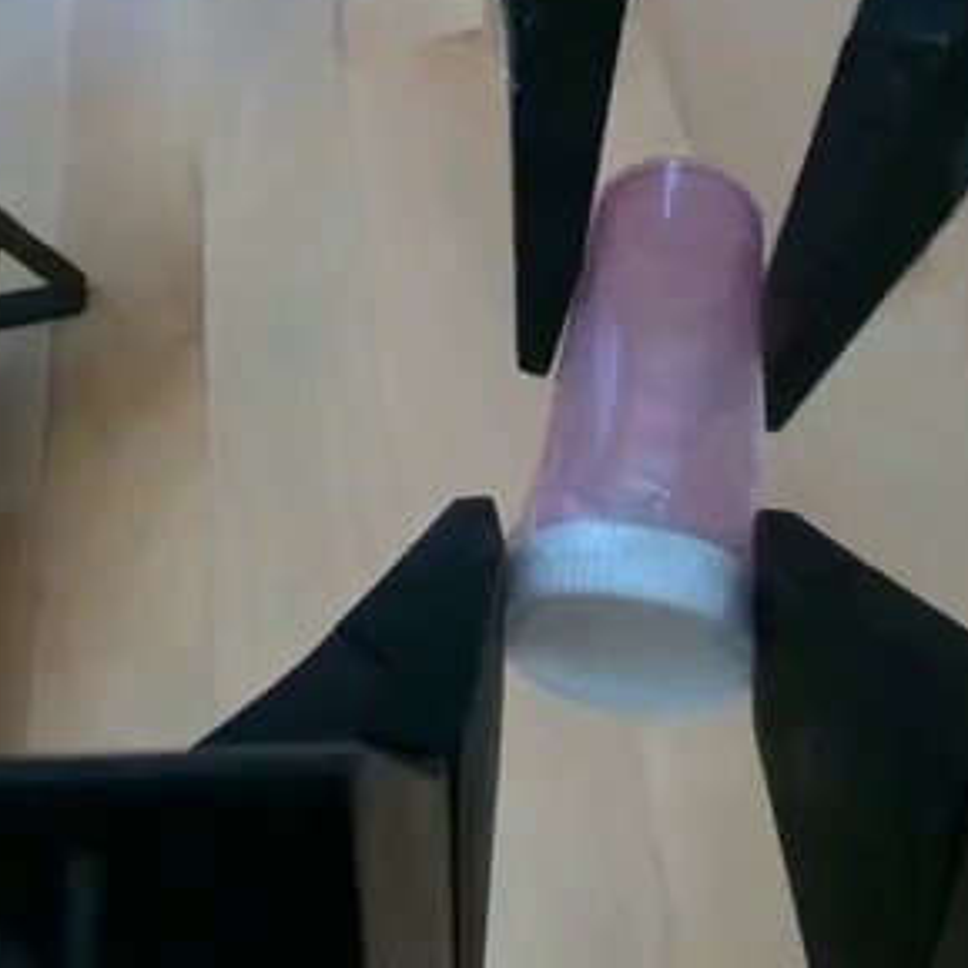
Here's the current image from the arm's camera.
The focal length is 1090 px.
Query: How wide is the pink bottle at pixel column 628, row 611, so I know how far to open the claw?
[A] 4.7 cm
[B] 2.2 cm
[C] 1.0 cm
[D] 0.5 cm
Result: B
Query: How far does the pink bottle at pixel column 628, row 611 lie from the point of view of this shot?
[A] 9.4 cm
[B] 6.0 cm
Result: A
